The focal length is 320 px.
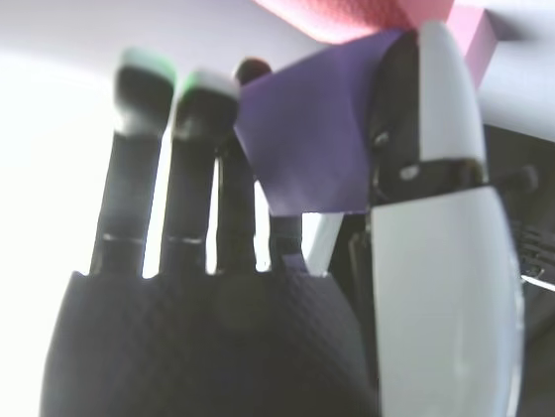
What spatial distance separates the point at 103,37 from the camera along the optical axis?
9.78 inches

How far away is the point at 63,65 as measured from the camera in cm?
23.8

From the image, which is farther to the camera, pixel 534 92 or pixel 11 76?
pixel 534 92

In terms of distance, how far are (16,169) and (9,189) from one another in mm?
17

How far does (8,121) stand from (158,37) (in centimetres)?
13.4

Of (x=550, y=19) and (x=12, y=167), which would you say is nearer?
(x=550, y=19)

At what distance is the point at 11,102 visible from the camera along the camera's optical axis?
0.23 metres

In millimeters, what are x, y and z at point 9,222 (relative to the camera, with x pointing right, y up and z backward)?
(-220, -11, -253)

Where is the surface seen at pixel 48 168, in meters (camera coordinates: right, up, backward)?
(-0.188, 0.033, -0.259)

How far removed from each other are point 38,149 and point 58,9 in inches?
4.04

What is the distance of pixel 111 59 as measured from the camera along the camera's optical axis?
0.26 metres

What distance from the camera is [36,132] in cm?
24.3

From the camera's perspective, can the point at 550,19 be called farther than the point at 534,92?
No

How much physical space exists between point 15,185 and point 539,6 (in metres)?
0.37

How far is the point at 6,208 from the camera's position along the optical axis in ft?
0.82

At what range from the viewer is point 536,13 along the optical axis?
0.17 meters

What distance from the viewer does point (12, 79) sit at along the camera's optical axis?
22.1cm

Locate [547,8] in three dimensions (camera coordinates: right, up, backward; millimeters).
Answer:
(143, 107, -160)

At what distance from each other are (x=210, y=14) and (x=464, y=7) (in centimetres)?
21.1

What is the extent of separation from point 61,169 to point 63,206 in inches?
1.35

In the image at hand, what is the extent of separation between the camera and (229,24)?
313mm
